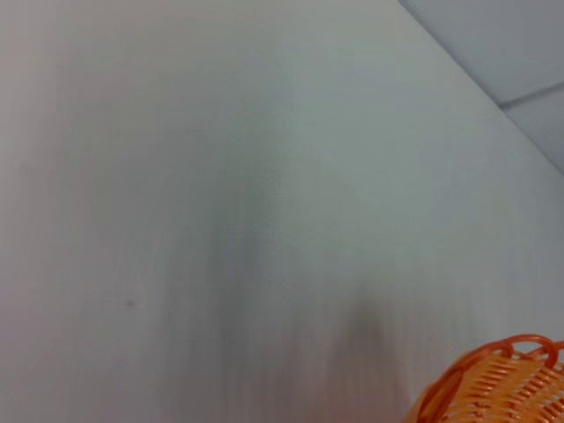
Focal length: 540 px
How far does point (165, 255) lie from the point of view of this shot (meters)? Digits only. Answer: 0.183
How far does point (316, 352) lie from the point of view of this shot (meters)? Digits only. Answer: 0.228
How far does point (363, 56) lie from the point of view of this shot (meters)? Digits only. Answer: 0.316
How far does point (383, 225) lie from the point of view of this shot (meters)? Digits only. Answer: 0.291
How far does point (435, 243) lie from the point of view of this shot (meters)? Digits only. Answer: 0.330
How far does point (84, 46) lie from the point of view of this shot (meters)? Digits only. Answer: 0.179
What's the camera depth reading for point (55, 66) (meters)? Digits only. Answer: 0.170
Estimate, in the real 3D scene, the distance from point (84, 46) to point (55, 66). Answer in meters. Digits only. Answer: 0.014
